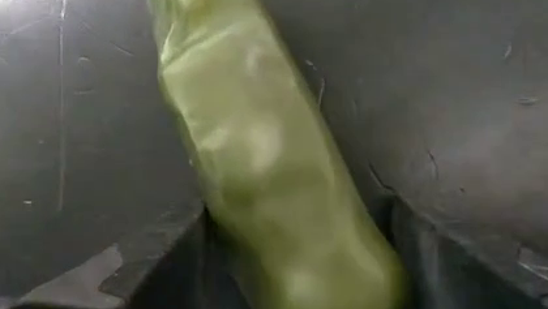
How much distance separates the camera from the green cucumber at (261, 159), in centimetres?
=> 9.2 cm
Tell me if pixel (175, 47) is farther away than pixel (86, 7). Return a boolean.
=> false
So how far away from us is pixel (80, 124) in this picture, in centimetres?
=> 13.2 cm
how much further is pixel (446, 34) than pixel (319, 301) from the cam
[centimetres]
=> 2.2 cm
